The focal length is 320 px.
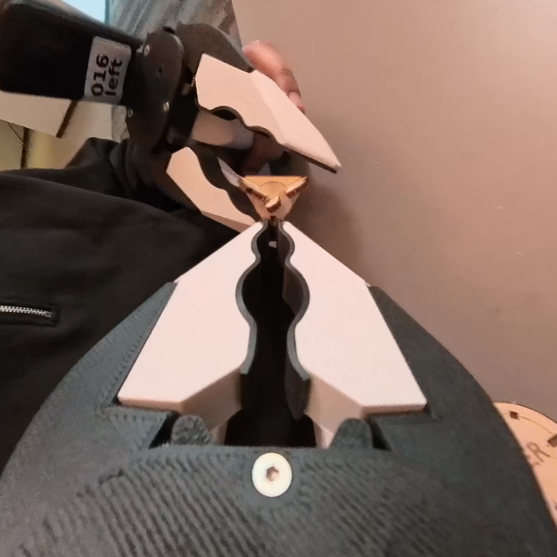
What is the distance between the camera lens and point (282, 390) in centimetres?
28.1

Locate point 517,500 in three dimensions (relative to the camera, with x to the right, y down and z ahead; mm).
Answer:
(37, 34, 55)

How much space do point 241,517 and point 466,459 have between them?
0.039 m

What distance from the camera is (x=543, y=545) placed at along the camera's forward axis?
0.050 metres

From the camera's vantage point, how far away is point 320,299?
0.297 ft

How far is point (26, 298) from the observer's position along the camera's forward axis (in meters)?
0.263

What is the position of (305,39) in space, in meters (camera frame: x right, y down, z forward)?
(0.024, -0.218, 0.276)

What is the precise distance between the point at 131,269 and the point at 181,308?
0.806 feet

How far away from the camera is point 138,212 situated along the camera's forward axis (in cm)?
33.5

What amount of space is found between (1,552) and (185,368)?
35mm

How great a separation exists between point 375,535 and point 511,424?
156 mm

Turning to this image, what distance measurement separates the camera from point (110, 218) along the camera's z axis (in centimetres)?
32.4

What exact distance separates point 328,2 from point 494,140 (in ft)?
0.654

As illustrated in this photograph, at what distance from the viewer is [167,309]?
8.7 cm

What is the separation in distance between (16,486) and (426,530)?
6.3 centimetres

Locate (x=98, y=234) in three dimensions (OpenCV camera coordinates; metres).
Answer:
(-0.178, -0.044, 0.313)

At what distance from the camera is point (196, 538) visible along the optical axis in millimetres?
46

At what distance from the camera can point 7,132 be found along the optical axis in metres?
4.251
